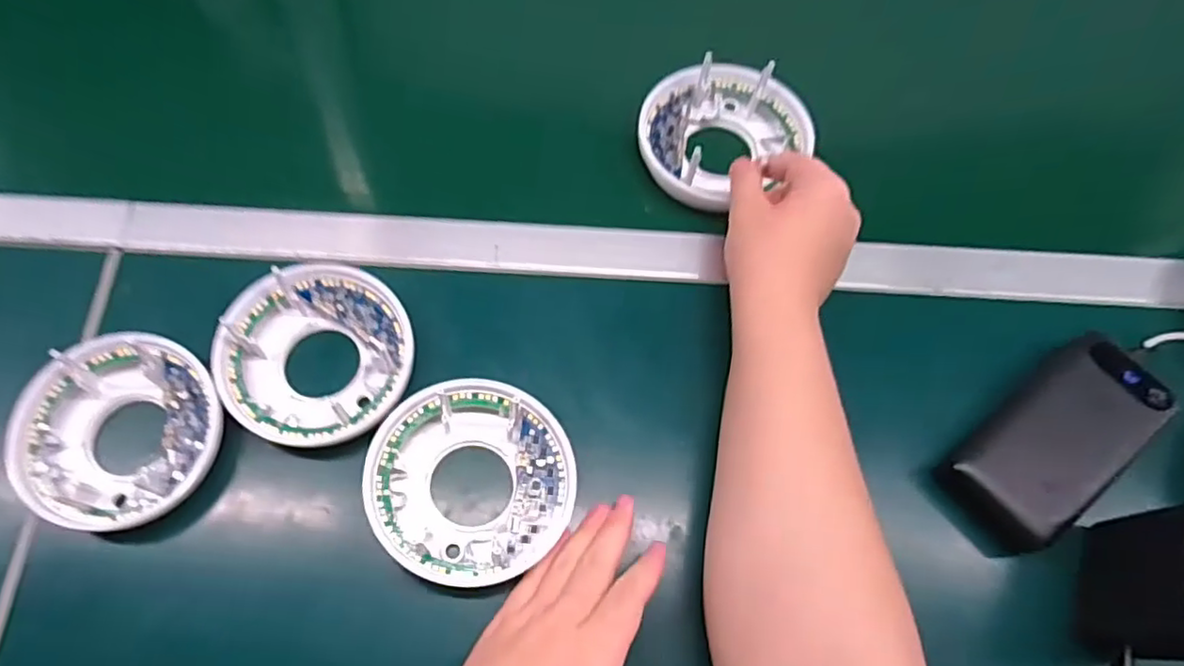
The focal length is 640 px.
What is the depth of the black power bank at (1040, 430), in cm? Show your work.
Edge pixels: (975, 526), (1138, 362)
Physical span ≈ 15.2 cm
Apparent span = √((1138 − 975)² + (526 − 362)²) = 231 px
Depth = focal length × physical span ÷ apparent span = 640 × 15.2 ÷ 231 = 42.1 cm
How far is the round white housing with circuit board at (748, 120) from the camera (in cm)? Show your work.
Edge pixels: (651, 178), (789, 88)
Physical span ≈ 12.9 cm
Apparent span = √((789 − 651)² + (178 − 88)²) = 165 px
Depth = focal length × physical span ÷ apparent span = 640 × 12.9 ÷ 165 = 50.0 cm
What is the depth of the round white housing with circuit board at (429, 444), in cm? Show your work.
Edge pixels: (362, 482), (577, 482)
Physical span ≈ 13.9 cm
Apparent span = 577 − 362 = 215 px
Depth = focal length × physical span ÷ apparent span = 640 × 13.9 ÷ 215 = 41.4 cm
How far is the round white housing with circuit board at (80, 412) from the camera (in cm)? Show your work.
Edge pixels: (5, 432), (222, 432)
Physical span ≈ 14.3 cm
Apparent span = 222 − 5 = 217 px
Depth = focal length × physical span ÷ apparent span = 640 × 14.3 ÷ 217 = 42.2 cm
